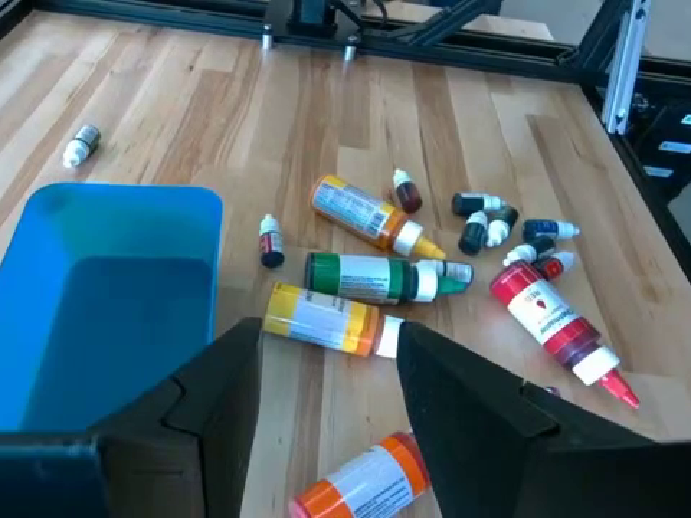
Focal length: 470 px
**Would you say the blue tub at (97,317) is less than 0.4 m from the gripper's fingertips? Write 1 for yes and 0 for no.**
1

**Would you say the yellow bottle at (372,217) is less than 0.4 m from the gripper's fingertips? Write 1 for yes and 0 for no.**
1

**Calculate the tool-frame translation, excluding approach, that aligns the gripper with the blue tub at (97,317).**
0.150 m to the left, 0.091 m down

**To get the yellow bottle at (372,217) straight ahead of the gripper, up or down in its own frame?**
down

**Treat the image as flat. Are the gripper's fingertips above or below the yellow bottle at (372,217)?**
below

